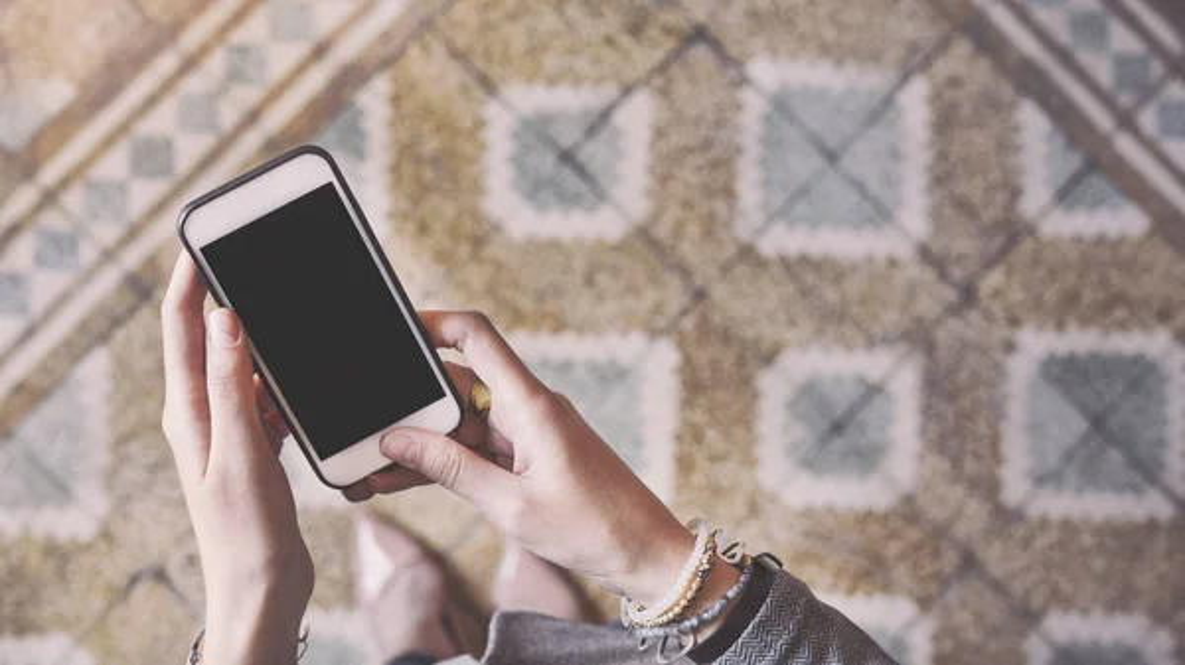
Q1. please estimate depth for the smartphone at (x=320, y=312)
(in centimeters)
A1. approx. 65.6 cm

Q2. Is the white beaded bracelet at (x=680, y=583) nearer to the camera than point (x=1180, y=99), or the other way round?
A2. the white beaded bracelet at (x=680, y=583)

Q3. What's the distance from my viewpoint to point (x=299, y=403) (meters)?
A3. approx. 0.664 m

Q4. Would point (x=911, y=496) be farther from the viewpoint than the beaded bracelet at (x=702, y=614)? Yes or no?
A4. yes

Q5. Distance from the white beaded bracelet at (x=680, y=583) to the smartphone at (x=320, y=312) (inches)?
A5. approx. 7.8 in

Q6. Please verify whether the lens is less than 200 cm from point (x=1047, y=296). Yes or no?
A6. yes

